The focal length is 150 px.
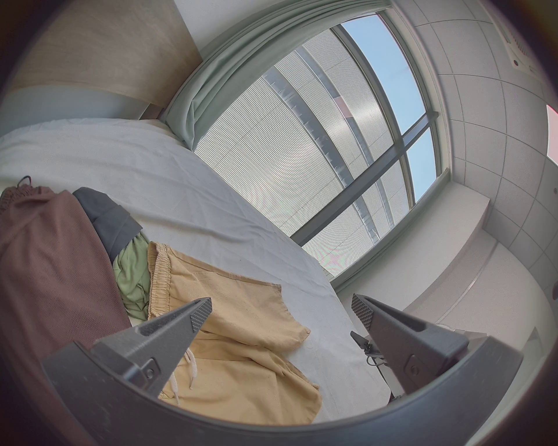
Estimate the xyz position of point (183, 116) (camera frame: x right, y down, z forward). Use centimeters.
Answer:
(-56.1, -63.1, 67.7)

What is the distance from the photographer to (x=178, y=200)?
1.437 ft

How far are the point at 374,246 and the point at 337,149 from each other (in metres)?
1.364

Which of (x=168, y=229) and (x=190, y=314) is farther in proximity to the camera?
(x=168, y=229)

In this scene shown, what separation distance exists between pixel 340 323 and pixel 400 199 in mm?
1813

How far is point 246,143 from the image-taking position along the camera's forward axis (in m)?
1.024

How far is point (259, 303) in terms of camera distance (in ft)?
1.384

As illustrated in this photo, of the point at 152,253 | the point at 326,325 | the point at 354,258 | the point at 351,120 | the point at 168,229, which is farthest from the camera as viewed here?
the point at 354,258

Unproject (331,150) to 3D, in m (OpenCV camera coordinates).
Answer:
(0.478, -0.660, 1.239)

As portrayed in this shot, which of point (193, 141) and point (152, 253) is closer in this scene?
point (152, 253)

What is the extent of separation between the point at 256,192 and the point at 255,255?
746mm

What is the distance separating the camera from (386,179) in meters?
1.459

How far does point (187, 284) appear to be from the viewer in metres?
0.219

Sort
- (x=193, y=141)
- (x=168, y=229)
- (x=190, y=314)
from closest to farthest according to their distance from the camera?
(x=190, y=314)
(x=168, y=229)
(x=193, y=141)

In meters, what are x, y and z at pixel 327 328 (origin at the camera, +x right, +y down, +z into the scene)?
(0.239, 0.520, 0.624)

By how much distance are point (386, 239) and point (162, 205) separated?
7.541ft

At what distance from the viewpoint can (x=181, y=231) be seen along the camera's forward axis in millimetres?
369

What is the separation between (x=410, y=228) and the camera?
5.628 ft

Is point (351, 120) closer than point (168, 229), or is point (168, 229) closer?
point (168, 229)

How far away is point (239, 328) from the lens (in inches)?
9.39

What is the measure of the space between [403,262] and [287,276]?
1849 millimetres

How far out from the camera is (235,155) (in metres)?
1.046

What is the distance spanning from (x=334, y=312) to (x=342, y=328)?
121 millimetres
